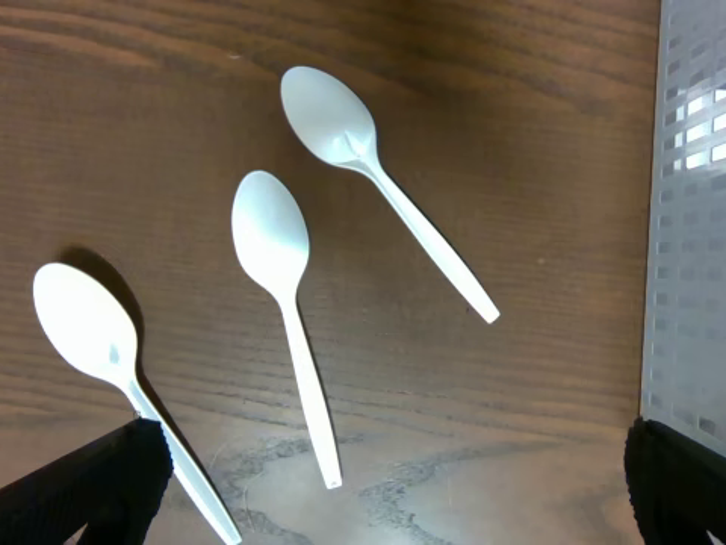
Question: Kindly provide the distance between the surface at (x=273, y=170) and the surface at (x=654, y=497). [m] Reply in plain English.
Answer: Straight-line distance, the surface at (x=273, y=170) to the surface at (x=654, y=497): 0.219 metres.

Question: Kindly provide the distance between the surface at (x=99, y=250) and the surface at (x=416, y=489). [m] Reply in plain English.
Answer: Straight-line distance, the surface at (x=99, y=250) to the surface at (x=416, y=489): 0.206 metres.

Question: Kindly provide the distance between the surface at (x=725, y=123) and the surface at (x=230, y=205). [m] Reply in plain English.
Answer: Straight-line distance, the surface at (x=725, y=123) to the surface at (x=230, y=205): 0.243 metres.

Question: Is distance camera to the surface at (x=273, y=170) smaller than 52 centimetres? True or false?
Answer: true

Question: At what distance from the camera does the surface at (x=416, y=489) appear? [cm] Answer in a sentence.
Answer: The estimated depth of the surface at (x=416, y=489) from the camera is 26.1 centimetres.

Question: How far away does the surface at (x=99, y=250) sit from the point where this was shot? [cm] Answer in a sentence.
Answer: The surface at (x=99, y=250) appears at a camera distance of 25.4 centimetres.

